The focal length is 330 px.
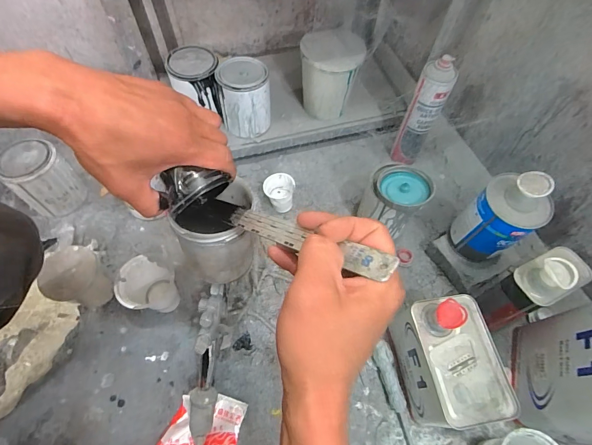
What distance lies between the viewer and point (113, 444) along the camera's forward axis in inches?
20.25

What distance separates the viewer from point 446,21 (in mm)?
643

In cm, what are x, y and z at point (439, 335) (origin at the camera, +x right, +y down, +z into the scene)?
(21.1, 16.5, 48.3)

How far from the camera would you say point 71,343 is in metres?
0.593

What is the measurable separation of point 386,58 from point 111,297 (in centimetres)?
97.2

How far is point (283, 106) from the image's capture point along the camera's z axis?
32.05 inches

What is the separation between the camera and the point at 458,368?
46.1 cm

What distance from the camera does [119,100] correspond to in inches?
9.90

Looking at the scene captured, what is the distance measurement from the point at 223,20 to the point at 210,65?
0.284m

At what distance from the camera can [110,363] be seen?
0.575 meters

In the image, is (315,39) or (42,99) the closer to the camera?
(42,99)

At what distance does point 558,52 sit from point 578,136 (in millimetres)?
145

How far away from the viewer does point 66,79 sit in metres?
0.236

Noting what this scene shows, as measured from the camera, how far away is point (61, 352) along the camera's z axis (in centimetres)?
58.5

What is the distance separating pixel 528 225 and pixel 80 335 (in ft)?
2.552

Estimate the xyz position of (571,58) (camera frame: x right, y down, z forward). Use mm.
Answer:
(449, -266, 536)

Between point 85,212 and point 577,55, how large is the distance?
0.967 metres

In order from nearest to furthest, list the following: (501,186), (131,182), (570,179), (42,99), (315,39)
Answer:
(42,99) < (131,182) < (501,186) < (570,179) < (315,39)

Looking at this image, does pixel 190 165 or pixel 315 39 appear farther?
pixel 315 39

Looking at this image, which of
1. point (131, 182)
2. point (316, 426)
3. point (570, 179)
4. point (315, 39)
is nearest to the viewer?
point (316, 426)

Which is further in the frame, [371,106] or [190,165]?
[371,106]

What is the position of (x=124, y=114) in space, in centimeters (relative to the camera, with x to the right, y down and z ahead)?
(-13.1, -8.2, 25.0)

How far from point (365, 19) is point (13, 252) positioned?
2.401 ft
